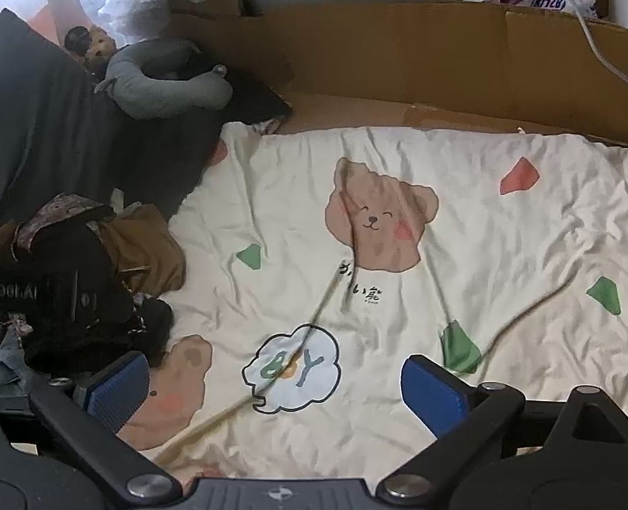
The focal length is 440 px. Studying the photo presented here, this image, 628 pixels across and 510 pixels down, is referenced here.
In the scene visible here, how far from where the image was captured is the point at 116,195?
2.869ft

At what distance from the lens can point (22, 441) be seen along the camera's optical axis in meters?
0.073

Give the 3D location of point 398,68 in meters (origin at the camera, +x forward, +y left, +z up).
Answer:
(0.787, -0.167, 0.360)

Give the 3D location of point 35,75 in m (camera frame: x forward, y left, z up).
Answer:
(0.726, 0.573, 0.380)

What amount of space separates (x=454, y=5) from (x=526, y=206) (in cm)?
34.3

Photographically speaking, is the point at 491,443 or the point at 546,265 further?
the point at 546,265

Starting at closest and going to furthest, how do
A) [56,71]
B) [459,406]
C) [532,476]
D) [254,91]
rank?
1. [532,476]
2. [459,406]
3. [56,71]
4. [254,91]

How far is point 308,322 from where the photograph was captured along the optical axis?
0.599 m

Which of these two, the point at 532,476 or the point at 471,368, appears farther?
the point at 471,368

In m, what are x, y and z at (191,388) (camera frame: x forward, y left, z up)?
(0.587, 0.172, -0.190)

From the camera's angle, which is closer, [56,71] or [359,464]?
[359,464]

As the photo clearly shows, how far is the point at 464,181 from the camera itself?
2.162 feet

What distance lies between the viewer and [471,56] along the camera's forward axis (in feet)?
2.201

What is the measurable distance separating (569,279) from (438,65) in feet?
1.465

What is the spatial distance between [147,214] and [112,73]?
0.335 m

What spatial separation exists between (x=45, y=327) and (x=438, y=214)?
628mm

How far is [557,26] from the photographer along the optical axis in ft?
1.702

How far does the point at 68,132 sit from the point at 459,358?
0.844 metres

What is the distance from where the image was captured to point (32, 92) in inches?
28.62

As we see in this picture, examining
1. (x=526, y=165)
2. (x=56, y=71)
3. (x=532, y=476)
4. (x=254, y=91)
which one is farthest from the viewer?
(x=254, y=91)

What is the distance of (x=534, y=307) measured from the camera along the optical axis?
50.7 centimetres

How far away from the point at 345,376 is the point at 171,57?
809mm

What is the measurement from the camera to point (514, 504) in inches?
1.99
